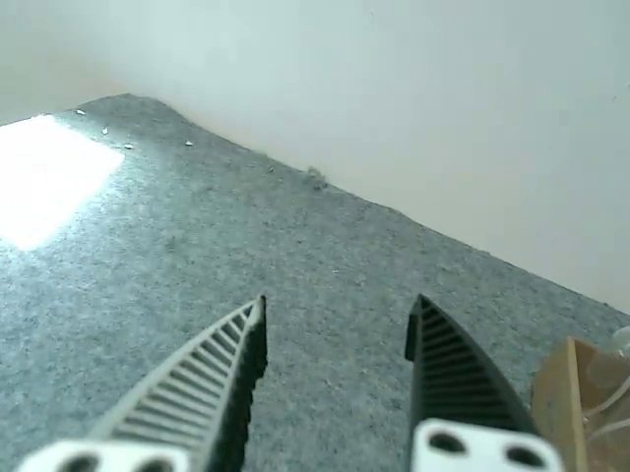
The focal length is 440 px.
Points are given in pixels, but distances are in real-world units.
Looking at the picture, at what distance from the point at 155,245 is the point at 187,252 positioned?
0.026 meters

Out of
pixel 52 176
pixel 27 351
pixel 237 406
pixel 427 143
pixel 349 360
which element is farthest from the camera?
pixel 427 143

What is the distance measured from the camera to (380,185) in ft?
1.761

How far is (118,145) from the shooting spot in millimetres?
470

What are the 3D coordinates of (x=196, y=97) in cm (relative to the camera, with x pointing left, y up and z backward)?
(15.2, 18.2, -57.4)

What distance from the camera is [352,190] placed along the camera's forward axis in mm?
551

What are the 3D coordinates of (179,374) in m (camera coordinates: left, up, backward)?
(0.029, -0.029, -0.095)

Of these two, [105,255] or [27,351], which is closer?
[27,351]

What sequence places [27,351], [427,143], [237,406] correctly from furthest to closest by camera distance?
[427,143], [27,351], [237,406]

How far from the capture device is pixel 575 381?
301 millimetres

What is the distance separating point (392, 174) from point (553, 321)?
230mm

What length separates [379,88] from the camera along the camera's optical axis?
480 mm

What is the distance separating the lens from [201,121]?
58.3 centimetres

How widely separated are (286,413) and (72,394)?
12.1cm

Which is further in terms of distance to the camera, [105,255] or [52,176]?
[52,176]

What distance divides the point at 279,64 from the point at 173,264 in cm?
28.3

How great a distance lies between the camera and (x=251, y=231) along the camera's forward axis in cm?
41.2

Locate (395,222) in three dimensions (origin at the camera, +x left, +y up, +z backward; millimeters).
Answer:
(-93, 18, -509)

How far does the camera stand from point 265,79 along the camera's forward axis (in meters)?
0.526

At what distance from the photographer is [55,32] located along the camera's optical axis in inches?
24.27

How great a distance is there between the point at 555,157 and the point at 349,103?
221 mm

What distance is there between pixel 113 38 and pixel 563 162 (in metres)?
0.563

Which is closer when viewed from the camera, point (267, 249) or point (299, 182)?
point (267, 249)
